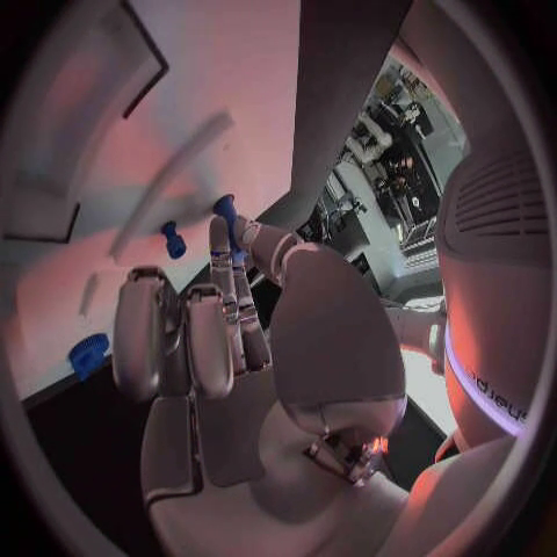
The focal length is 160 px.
From where the picture was taken, pixel (374, 255) is about 2.595m away.
The small blue peg @ (226, 210) lies at roughly 0.121m from the camera.
Of pixel (170, 237) and pixel (383, 225), the one sitting further away is pixel (383, 225).
From the viewpoint, pixel (353, 251) is farther than pixel (157, 255) by approximately 1.287m.
Comparing how far pixel (250, 195) and pixel (318, 179) are from the camera, the farther is pixel (318, 179).
From pixel (250, 195) to the small blue peg @ (226, 210) it is 0.050m.
